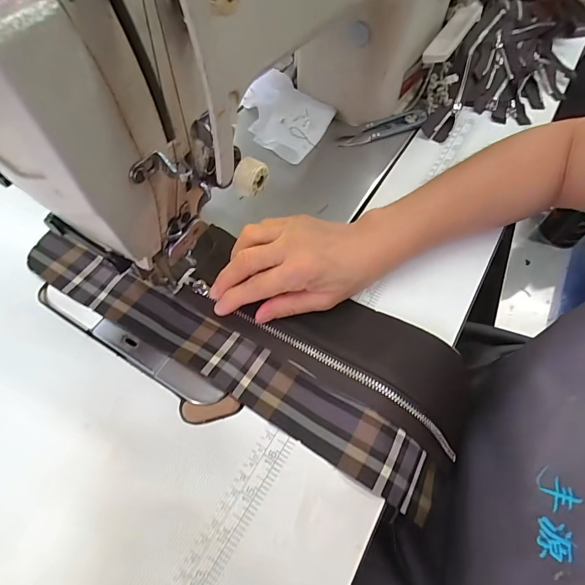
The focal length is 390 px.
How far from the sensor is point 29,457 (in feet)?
0.825

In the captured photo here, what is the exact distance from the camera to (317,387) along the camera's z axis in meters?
0.278

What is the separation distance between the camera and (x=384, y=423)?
261 millimetres

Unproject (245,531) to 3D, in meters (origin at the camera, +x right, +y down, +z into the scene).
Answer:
(-0.029, 0.145, 0.236)

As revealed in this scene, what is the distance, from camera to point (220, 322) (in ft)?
0.991

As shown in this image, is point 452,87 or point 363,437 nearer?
point 363,437

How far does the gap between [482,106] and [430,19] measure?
0.115 meters

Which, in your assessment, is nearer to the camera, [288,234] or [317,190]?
[288,234]

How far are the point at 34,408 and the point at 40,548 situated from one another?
0.281ft

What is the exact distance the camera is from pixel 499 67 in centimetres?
46.7

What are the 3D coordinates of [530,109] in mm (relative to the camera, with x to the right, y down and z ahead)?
(276, -211, 451)

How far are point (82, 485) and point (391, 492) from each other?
0.195 meters

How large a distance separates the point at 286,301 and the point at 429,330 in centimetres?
11.0

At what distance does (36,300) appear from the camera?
1.020 feet

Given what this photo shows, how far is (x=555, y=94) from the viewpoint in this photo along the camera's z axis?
1.532ft

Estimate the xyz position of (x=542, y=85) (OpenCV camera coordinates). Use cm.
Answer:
(30.0, -24.9, 46.8)

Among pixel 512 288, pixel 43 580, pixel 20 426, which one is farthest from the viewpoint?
pixel 512 288

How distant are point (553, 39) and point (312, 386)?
1.861 feet

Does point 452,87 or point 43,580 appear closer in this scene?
point 43,580

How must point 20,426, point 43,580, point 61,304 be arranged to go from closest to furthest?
point 43,580 → point 20,426 → point 61,304

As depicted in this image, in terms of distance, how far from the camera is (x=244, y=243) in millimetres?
295

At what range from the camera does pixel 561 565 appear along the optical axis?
176 mm

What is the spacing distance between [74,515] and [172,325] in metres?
0.133
